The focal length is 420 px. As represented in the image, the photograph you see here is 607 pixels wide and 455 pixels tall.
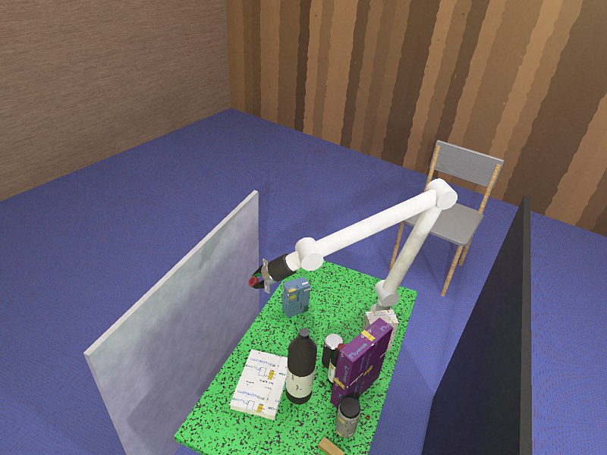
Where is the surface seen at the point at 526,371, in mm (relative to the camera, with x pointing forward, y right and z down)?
(847, 455, 294)

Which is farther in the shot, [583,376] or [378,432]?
[583,376]

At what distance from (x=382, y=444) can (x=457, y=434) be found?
787 millimetres

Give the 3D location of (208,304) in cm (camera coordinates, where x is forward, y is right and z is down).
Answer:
(174.6, -39.9, 32.3)

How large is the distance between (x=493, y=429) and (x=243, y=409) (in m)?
0.739

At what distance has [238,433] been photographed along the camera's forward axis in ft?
4.170

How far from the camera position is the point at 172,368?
1622mm

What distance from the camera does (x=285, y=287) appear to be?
1576mm

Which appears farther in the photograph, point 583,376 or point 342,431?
point 583,376

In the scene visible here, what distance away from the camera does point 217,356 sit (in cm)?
199.7

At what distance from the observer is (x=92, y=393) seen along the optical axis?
207.2 centimetres

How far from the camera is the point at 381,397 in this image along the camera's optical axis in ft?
4.571

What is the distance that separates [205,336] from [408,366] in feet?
3.813

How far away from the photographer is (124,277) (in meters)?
2.715

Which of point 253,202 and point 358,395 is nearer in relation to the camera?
point 358,395

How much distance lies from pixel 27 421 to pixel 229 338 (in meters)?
0.992

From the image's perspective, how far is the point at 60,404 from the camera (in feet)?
6.614

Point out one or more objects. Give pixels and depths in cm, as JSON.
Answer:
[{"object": "book", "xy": [260, 384], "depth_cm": 137.8}, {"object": "bottle", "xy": [300, 368], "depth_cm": 123.7}, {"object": "jar", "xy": [347, 417], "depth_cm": 120.7}, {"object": "box", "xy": [295, 296], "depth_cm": 158.7}]
